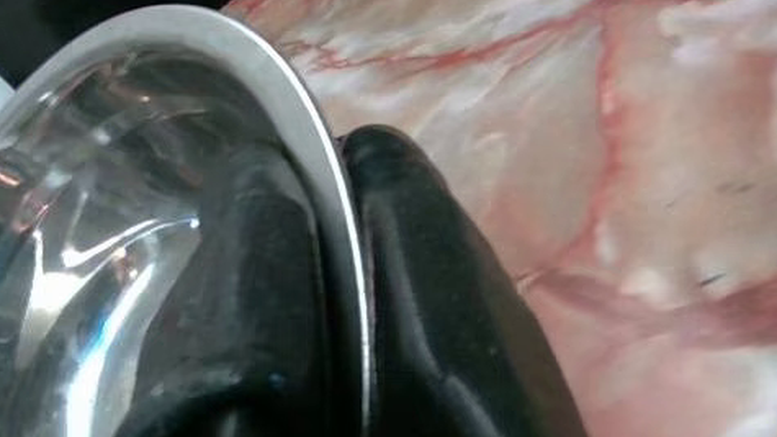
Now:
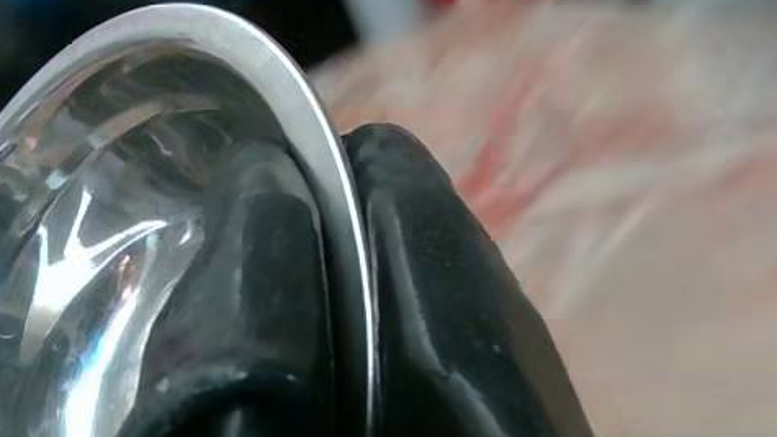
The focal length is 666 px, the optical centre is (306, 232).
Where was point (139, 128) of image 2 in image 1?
moved
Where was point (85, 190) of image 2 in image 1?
moved
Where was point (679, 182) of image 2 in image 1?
out of view
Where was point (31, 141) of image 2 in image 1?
moved
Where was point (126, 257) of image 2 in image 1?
moved
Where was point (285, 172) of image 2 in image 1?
moved
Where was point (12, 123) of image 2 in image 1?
moved
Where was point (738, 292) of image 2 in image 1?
out of view
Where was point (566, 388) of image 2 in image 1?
on the gripper
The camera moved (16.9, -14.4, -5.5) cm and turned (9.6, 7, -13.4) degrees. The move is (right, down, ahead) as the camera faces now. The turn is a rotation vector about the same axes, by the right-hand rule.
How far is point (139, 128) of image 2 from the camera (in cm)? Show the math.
In image 1: it moved, so can't triangulate
Estimated depth ≈ 14.7 cm
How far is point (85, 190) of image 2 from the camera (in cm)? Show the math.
In image 1: it moved, so can't triangulate
Estimated depth ≈ 16.0 cm
